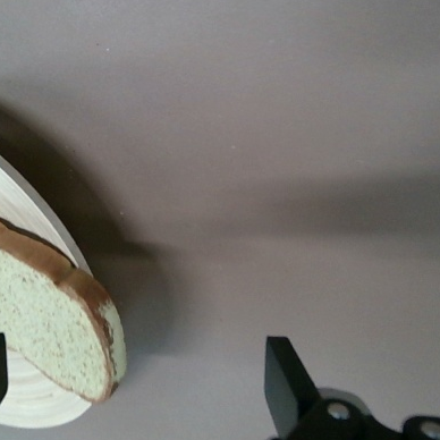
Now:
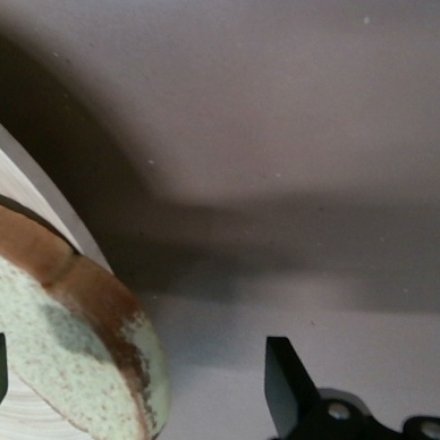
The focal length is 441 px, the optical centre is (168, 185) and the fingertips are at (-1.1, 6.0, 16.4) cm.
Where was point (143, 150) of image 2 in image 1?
[117, 206]
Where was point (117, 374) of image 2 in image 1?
[94, 336]
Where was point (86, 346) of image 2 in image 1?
[77, 320]
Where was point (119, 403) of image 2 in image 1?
[94, 358]
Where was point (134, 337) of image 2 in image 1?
[105, 314]
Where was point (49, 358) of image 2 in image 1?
[51, 335]
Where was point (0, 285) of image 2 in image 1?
[24, 285]
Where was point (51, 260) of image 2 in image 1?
[60, 269]
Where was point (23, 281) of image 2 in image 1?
[41, 281]
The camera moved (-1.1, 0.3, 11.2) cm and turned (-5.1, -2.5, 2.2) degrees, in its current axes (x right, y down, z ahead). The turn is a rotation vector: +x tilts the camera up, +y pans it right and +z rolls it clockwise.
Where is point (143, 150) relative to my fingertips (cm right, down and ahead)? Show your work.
Same point in image 1: (117, 206)
Lens distortion: small
With the camera's turn undone = (117, 206) rotated by (5.1, 2.5, -2.2) degrees = (137, 168)
Parallax in y = 168 - 150 = 18 px
Pixels from centre = 168 - 185 = -17 px
Depth = (focal length × move down - pixels from centre × move ahead) / parallax = (441 × 0.3 - (-17) × 11.2) / 18 = (132.3 - (-190.4)) / 18 = 322.7 / 18 = 17.9 cm
Right of the camera = (x - centre x) × depth / focal length = (143 - 168) × 17.9 / 441 = -1.0 cm
Down from the camera = (y - centre y) × depth / focal length = (150 - 185) × 17.9 / 441 = -1.4 cm
From the fingertips = (right, down, depth) - fingertips = (-1.0, -1.4, 17.9) - (-1.1, 6.0, 16.4) = (0.1, -7.4, 1.5) cm
Between the fingers? no
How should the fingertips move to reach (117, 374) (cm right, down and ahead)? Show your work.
Same point in image 1: (94, 336)
Lens distortion: small
With the camera's turn undone = (94, 336) rotated by (5.1, 2.5, -2.2) degrees = (120, 295)
Parallax in y = 295 - 374 = -79 px
Pixels from centre = 295 - 185 = 110 px
Depth = (focal length × move down - pixels from centre × move ahead) / parallax = (441 × 0.3 - 110 × 11.2) / (-79) = (132.3 - 1232) / (-79) = -1099.7 / (-79) = 13.9 cm
Right of the camera = (x - centre x) × depth / focal length = (117 - 168) × 13.9 / 441 = -1.6 cm
Down from the camera = (y - centre y) × depth / focal length = (374 - 185) × 13.9 / 441 = 6.0 cm
From the fingertips = (right, down, depth) - fingertips = (-1.6, 6.0, 13.9) - (-1.1, 6.0, 16.4) = (-0.5, 0.0, -2.5) cm
Between the fingers? yes
